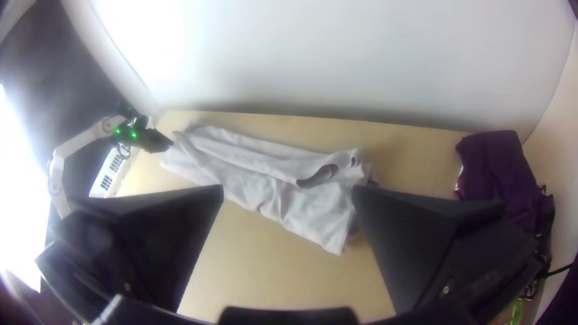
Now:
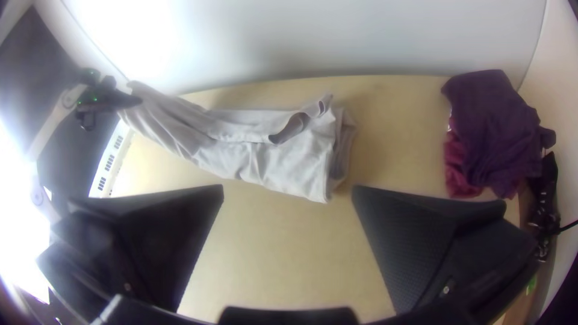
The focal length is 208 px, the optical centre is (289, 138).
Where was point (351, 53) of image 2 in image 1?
[373, 96]
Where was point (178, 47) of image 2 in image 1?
[198, 62]
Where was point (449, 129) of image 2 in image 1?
[456, 188]
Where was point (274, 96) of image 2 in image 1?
[294, 134]
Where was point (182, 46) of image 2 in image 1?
[203, 62]
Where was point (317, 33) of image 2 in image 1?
[343, 73]
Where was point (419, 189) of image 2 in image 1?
hidden
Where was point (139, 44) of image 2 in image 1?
[158, 51]
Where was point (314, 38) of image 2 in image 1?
[339, 77]
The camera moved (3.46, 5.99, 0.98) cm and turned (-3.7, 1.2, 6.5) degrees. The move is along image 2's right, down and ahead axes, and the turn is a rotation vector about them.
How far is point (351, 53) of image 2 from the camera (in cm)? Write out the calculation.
In image 1: (373, 96)
Lens distortion: too large to triangulate
Depth ≈ 53.1 cm
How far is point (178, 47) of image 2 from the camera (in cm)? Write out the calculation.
In image 1: (198, 62)
Lens distortion: too large to triangulate
Depth ≈ 64.8 cm
